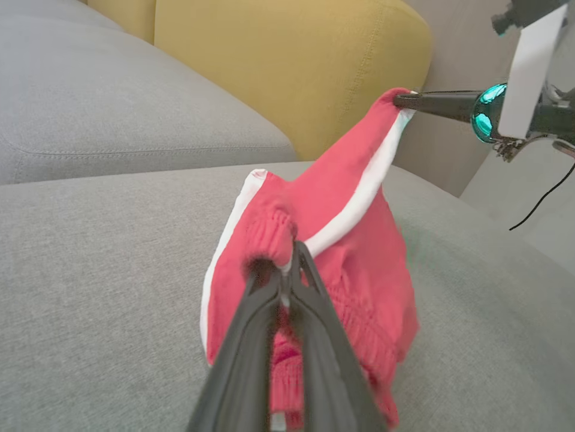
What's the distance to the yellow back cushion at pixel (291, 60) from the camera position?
69.9 cm
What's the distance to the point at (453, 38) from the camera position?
73.0 cm
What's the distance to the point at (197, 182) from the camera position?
33.9 cm
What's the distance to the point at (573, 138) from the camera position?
20.8 cm
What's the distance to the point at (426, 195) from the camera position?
56.0 cm
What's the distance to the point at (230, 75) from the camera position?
85.9 cm
